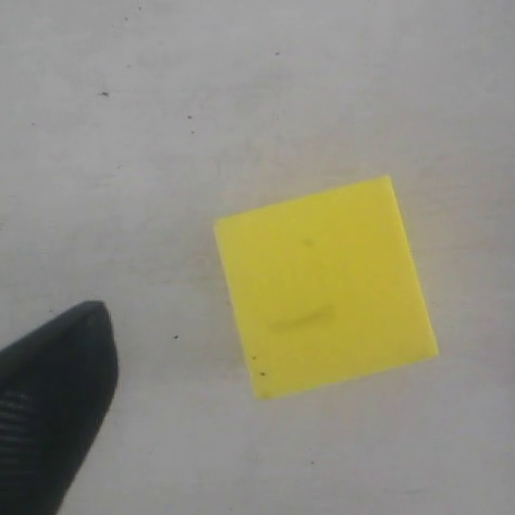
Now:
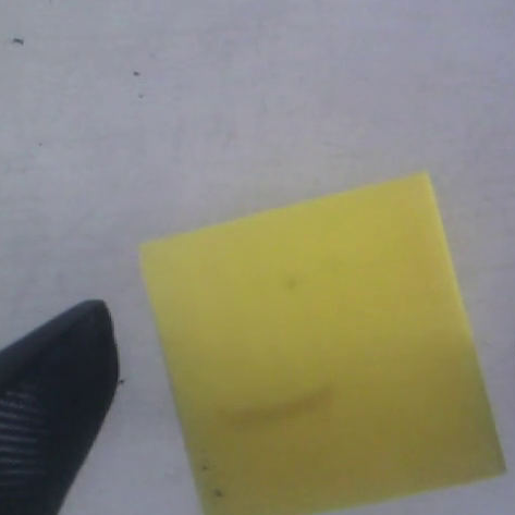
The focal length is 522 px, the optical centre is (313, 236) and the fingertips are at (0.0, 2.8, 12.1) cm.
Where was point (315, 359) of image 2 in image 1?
[323, 289]
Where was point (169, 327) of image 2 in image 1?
[233, 271]
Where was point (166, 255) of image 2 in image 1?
[231, 226]
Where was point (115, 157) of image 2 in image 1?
[176, 173]
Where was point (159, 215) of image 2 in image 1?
[207, 213]
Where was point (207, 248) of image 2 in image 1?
[256, 222]
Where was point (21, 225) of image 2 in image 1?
[104, 223]
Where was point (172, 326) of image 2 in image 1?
[235, 270]
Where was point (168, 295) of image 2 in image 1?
[232, 251]
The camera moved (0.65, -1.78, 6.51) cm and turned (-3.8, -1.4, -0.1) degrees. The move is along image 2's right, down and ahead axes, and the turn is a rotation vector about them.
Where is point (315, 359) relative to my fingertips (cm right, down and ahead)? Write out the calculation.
Match in image 1: (323, 289)
Lens distortion: small
Corrected for the turn = (323, 289) rotated by (3.8, 1.4, 0.1) degrees = (336, 254)
Shift in y = 254 - 359 = -105 px
Pixels from centre = 254 - 236 = 18 px
Depth = (focal length * move down - pixels from centre * move ahead) / shift = (522 * (-1.78) - 18 * 6.51) / (-105) = (-929.16 - 117.18) / (-105) = -1046.34 / (-105) = 10.0 cm
Right of the camera = (x - centre x) * depth / focal length = (315 - 313) * 10.0 / 522 = 0.0 cm
Down from the camera = (y - centre y) * depth / focal length = (359 - 236) * 10.0 / 522 = 2.4 cm
From the fingertips = (right, down, depth) - fingertips = (0.0, 2.4, 10.0) - (0.0, 2.8, 12.1) = (0.0, -0.4, -2.1) cm
Between the fingers? maybe
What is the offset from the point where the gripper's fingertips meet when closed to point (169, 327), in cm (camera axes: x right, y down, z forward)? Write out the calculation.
Match in image 1: (233, 271)
Lens distortion: small
Corrected for the turn = (233, 271) rotated by (3.8, 1.4, 0.1) degrees = (246, 236)
Shift in y = 236 - 327 = -91 px
Pixels from centre = 236 - 236 = 0 px
Depth = (focal length * move down - pixels from centre * move ahead) / shift = (522 * (-1.78) - 0 * 6.51) / (-91) = (-929.16 - 0) / (-91) = -929.16 / (-91) = 10.2 cm
Right of the camera = (x - centre x) * depth / focal length = (169 - 313) * 10.2 / 522 = -2.8 cm
Down from the camera = (y - centre y) * depth / focal length = (327 - 236) * 10.2 / 522 = 1.8 cm
From the fingertips = (right, down, depth) - fingertips = (-2.8, 1.8, 10.2) - (0.0, 2.8, 12.1) = (-2.8, -1.0, -1.9) cm
Between the fingers? maybe
